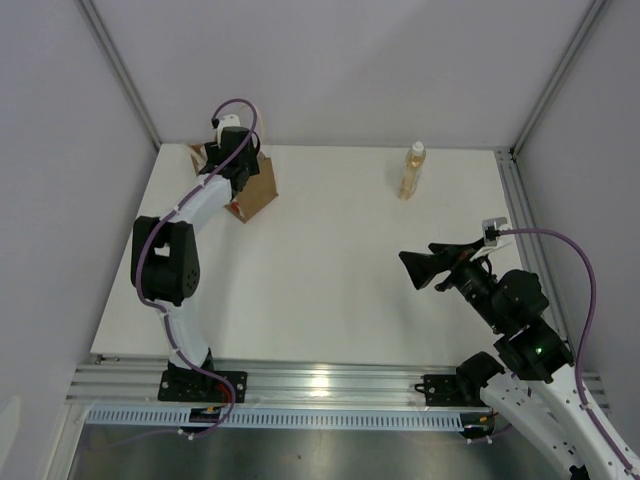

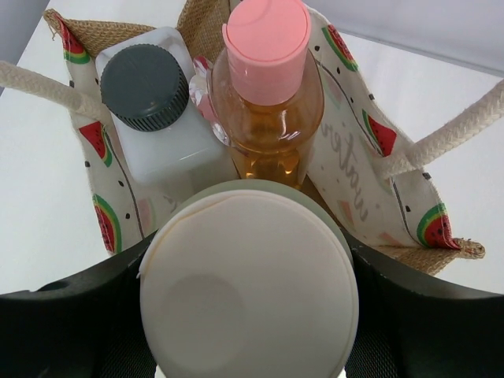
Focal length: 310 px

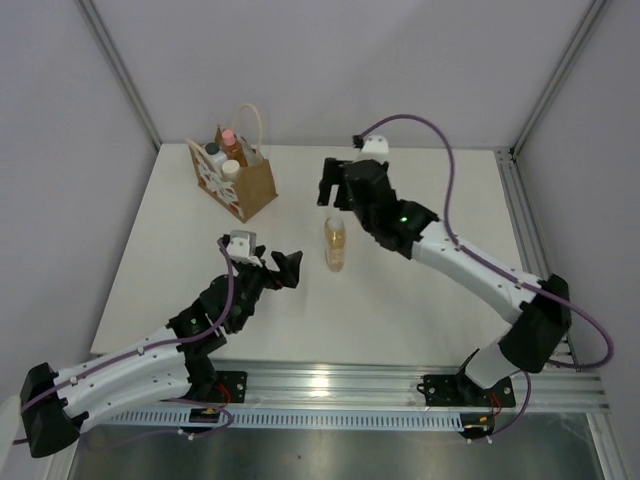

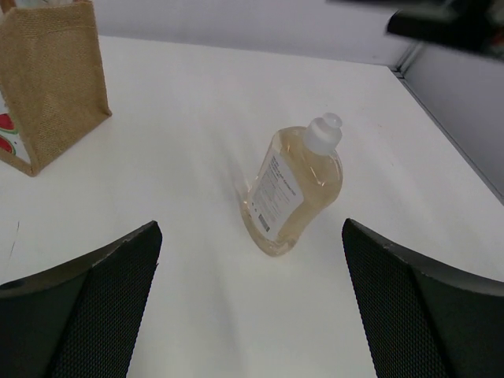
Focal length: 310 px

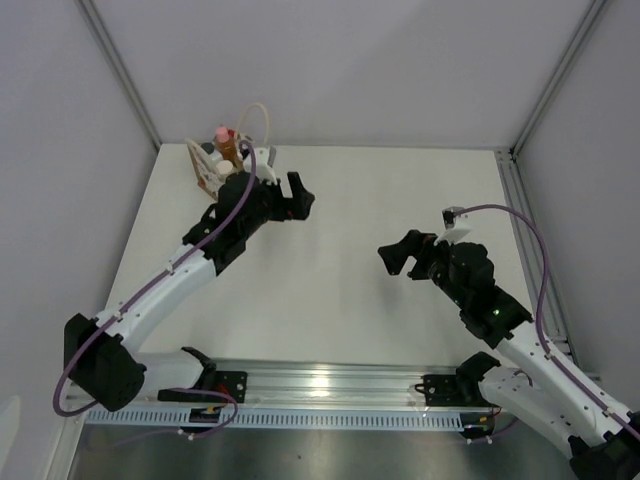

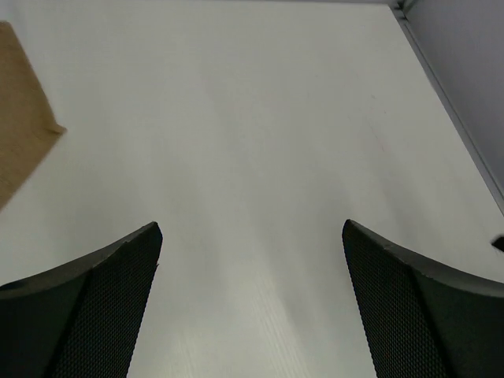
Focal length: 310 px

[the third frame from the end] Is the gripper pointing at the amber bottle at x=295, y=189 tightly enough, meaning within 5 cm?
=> no
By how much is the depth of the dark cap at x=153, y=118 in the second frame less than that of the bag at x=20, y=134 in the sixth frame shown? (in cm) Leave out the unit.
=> 18.3
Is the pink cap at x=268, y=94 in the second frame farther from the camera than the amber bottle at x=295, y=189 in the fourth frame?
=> no
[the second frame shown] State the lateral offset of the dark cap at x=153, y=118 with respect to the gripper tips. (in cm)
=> left 4.0
